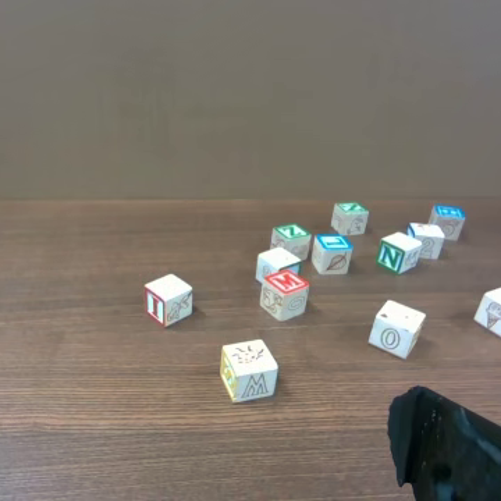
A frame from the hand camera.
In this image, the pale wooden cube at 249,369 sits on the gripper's right.
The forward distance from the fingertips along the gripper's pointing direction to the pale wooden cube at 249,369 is 17.0 cm.
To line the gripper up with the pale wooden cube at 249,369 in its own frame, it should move 4.5 cm to the right and 13.4 cm down.
